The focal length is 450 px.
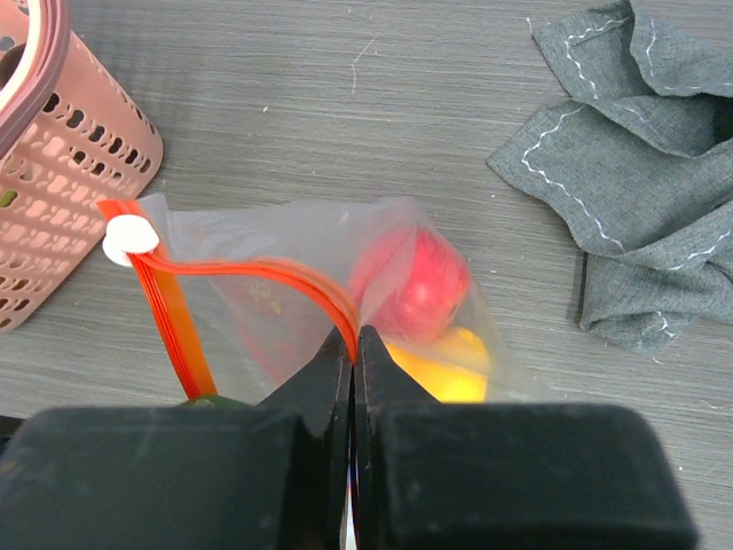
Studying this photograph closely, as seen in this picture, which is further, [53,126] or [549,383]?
[549,383]

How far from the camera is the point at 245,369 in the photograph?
368mm

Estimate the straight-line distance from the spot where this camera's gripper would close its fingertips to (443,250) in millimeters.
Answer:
235

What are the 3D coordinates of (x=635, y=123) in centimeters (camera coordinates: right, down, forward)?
(20.6, -11.8, 33.4)

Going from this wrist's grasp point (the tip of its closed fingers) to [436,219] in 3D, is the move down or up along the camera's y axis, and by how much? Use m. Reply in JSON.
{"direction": "up", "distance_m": 0.069}

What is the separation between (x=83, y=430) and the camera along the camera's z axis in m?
0.033

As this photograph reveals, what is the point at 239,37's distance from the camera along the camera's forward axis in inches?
16.45

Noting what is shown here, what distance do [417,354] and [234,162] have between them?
0.763ft

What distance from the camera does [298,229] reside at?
1.254 feet

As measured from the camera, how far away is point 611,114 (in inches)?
13.36

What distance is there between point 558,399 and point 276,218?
0.274 m

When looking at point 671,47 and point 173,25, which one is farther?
point 173,25

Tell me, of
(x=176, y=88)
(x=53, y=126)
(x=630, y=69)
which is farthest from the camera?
(x=176, y=88)

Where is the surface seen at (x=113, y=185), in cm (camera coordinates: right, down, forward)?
(-19.7, -7.6, 35.6)

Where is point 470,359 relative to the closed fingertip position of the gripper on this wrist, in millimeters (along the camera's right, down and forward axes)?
(92, 47, 217)

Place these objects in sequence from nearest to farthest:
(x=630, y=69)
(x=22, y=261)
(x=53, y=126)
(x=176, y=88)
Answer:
1. (x=53, y=126)
2. (x=22, y=261)
3. (x=630, y=69)
4. (x=176, y=88)

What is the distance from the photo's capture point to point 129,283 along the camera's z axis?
39.4 centimetres

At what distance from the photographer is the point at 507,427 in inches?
1.31

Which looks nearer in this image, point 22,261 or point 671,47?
point 22,261

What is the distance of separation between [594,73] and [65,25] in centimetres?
38.9

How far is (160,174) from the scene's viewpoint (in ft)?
1.332

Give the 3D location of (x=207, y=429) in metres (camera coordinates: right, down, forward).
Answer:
(-0.011, 0.011, 0.033)

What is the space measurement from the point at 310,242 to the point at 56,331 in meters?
0.241

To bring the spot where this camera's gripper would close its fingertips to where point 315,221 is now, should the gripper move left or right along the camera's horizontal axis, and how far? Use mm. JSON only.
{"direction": "left", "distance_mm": 36}

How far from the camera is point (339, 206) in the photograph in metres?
0.387

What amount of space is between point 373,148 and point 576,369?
24.8 centimetres

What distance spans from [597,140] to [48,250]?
0.442 metres
